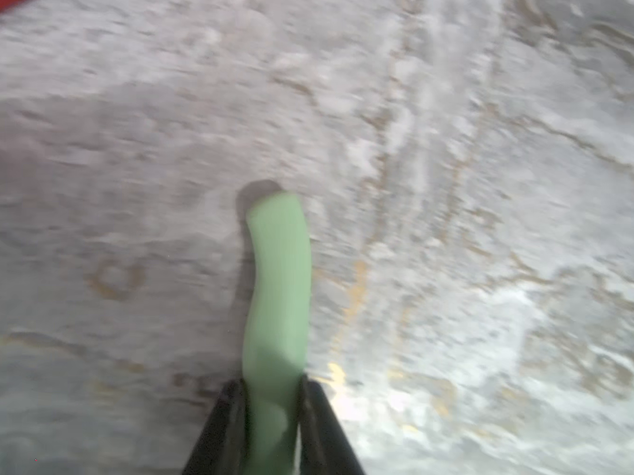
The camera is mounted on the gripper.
I'm checking: the spot at (504, 176) further than 11 inches from the camera?

No

Please tell me the depth of the spot at (186, 77) as seen from the camera.

3.4 inches

Q: distance between the spot at (186, 77) and the spot at (296, 100)?

1.3 inches

Assess if the spot at (296, 100) is at a larger distance from the camera than the spot at (576, 2).

No

